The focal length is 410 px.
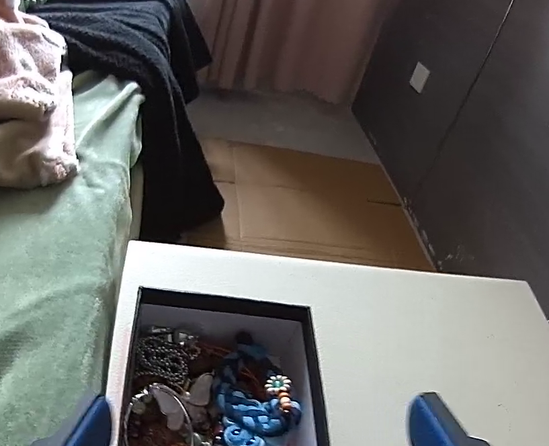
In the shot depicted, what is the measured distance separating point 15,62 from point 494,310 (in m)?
0.565

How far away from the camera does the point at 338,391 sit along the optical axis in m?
0.266

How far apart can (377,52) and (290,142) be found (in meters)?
0.567

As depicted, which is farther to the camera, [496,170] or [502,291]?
[496,170]

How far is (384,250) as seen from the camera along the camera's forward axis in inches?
43.58

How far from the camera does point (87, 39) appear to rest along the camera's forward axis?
1.760 feet

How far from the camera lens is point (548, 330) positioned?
36.9 centimetres

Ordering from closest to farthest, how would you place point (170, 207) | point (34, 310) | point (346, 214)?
point (34, 310) → point (170, 207) → point (346, 214)

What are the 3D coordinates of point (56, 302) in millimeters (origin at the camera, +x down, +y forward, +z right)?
(53, 264, -156)

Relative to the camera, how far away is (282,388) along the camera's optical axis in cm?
20.8

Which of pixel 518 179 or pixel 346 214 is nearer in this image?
pixel 518 179

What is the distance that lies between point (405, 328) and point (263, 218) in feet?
2.533

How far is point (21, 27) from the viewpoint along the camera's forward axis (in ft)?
1.248

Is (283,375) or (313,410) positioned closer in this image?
(313,410)

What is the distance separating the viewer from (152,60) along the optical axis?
0.599m

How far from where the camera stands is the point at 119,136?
46.1 centimetres

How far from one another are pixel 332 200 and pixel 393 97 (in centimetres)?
51.4

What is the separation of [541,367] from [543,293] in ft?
1.629

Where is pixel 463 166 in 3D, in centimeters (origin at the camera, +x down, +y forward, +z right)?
(-16.7, 103.8, 51.0)

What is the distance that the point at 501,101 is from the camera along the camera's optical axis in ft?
2.960

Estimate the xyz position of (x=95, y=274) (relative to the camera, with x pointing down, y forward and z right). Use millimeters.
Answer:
(37, 300, -139)

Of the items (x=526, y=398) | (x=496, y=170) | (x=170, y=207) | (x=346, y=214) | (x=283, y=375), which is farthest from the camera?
(x=346, y=214)

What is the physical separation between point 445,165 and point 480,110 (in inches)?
7.87
